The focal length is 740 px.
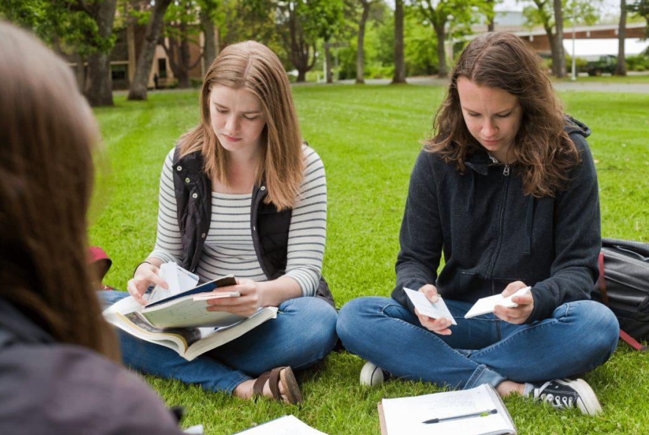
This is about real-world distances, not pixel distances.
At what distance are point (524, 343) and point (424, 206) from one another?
0.71 m

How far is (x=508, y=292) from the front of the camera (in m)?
2.69

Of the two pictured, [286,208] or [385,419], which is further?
[286,208]

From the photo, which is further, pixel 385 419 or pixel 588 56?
pixel 588 56

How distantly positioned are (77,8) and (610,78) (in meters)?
23.1

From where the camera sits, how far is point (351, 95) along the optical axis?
24.0 m

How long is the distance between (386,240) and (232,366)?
103 inches

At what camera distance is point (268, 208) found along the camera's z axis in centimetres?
319

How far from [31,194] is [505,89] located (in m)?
2.19

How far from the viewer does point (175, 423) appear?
106cm

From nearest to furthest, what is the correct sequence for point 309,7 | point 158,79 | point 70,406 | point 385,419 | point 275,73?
1. point 70,406
2. point 385,419
3. point 275,73
4. point 309,7
5. point 158,79

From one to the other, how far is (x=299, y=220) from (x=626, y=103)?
1457 centimetres

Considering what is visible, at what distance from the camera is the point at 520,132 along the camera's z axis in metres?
2.95

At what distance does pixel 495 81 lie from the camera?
2.78 meters

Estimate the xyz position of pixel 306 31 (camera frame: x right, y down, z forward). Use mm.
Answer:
(-429, -4467, 17848)

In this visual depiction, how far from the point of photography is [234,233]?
3.22 meters

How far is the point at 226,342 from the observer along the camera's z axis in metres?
2.92

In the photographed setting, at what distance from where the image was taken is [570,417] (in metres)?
2.67

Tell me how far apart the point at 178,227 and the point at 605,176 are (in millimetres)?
5219

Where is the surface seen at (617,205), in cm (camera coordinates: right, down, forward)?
(241, -10, 611)

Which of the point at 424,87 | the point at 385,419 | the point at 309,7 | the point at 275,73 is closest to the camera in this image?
the point at 385,419

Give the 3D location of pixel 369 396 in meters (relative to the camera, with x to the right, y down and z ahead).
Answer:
(0.17, 0.69, 2.89)
